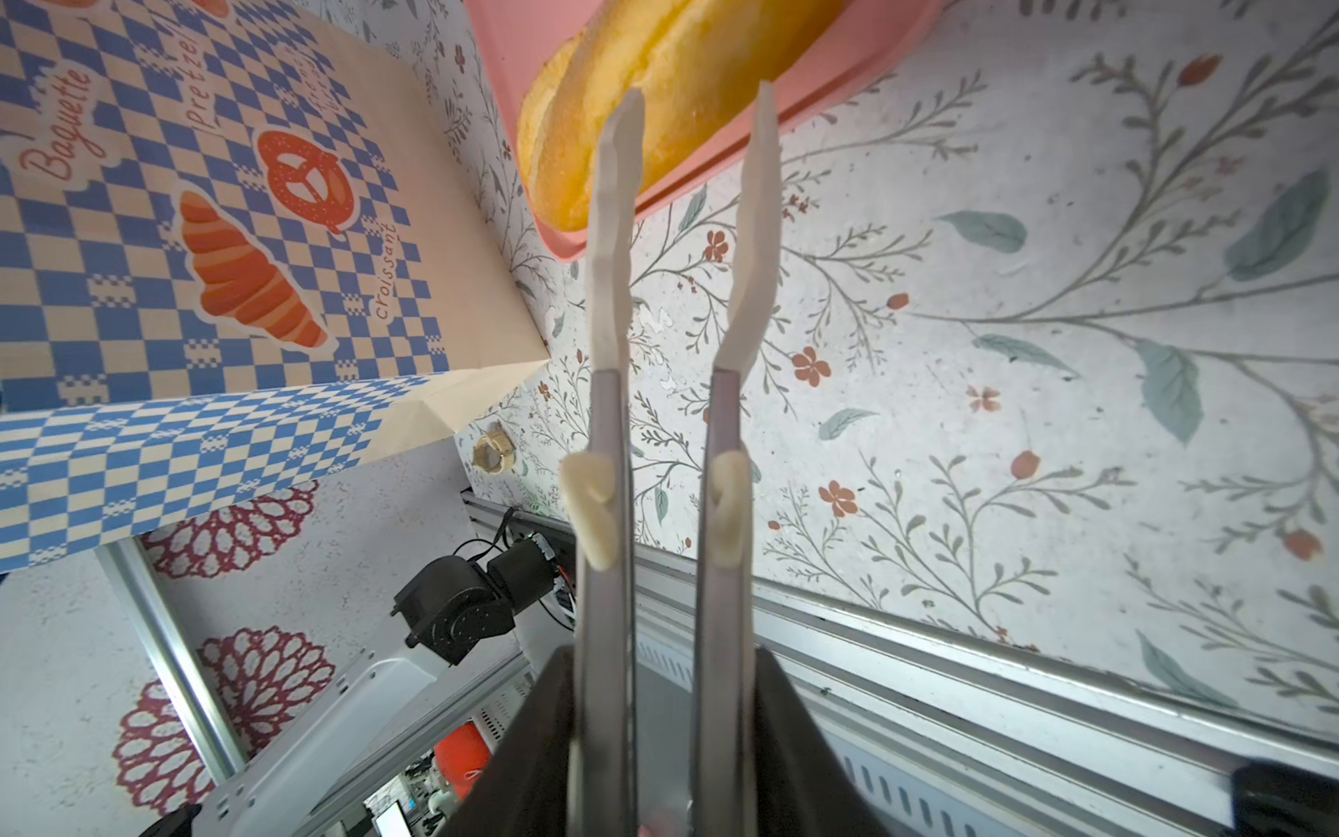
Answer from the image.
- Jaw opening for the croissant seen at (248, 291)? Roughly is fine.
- 4 centimetres.
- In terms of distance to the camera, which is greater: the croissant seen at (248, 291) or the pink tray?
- The pink tray.
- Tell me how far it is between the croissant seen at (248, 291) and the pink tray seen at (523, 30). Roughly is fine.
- 21 centimetres.
